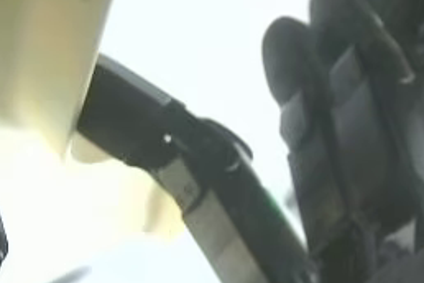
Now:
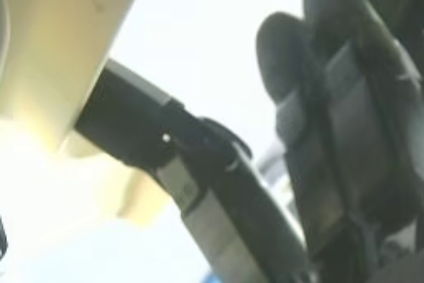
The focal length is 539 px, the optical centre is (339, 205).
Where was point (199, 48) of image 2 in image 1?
[239, 86]
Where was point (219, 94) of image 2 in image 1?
[255, 126]
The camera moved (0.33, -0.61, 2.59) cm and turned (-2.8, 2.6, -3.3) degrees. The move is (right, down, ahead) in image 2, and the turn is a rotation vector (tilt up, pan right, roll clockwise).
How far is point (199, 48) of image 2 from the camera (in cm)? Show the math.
Same point in image 1: (239, 86)
Lens distortion: small
With the camera's turn undone = (239, 86) rotated by (2.8, -2.6, 3.3) degrees = (220, 50)
Parallax in x = 220 - 199 = 21 px
Pixels from centre = 220 - 339 = -119 px
Depth = (focal length × move right - pixels from centre × move ahead) / parallax = (539 × 0.33 - (-119) × 2.59) / 21 = (177.87 - (-308.21)) / 21 = 486.08 / 21 = 23.1 cm
